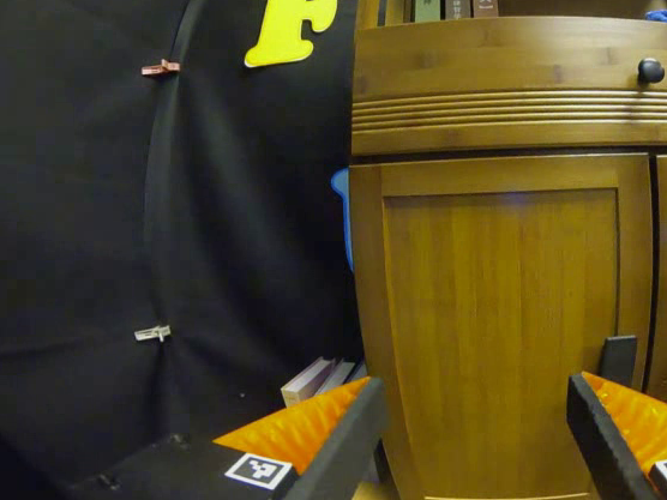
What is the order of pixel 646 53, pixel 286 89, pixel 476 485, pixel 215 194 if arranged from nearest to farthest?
pixel 646 53 → pixel 476 485 → pixel 286 89 → pixel 215 194

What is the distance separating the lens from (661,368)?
0.867ft

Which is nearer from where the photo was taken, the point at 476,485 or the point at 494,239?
the point at 494,239

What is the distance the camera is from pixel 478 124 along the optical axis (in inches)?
11.96

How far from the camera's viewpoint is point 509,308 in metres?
0.325

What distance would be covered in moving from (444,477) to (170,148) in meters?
0.959

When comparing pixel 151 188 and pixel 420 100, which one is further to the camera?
pixel 151 188

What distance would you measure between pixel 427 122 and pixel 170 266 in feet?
2.722

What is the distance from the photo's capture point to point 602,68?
0.245 m

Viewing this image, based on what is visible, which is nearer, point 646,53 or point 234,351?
point 646,53

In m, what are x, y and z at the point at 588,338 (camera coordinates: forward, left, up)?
(0.298, -0.230, -0.106)

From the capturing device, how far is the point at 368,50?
33.8 centimetres

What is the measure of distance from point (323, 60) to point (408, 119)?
0.588 metres

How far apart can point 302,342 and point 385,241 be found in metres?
0.621

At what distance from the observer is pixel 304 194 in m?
0.838

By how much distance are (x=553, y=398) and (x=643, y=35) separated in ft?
1.429

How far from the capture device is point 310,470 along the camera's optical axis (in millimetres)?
92

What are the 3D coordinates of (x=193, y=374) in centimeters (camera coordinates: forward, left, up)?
(96.1, 41.0, -38.3)

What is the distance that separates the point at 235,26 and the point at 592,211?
0.993 m

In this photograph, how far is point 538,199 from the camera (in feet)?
0.972

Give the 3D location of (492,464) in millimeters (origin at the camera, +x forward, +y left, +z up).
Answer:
(366, -154, -300)

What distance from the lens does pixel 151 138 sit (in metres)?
0.884

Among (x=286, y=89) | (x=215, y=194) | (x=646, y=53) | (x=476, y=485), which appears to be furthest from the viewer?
(x=215, y=194)
